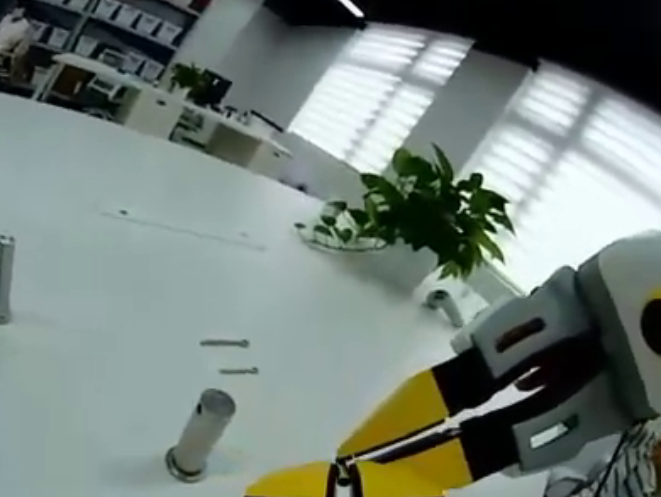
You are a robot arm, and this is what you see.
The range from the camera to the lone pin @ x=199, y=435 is 15.8 cm.
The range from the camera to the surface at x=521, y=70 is 252.3 cm.
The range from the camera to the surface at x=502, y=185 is 248.0 cm.
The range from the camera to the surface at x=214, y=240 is 51.4 cm.
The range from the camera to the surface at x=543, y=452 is 10.7 cm.
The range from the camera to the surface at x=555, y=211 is 218.9 cm.
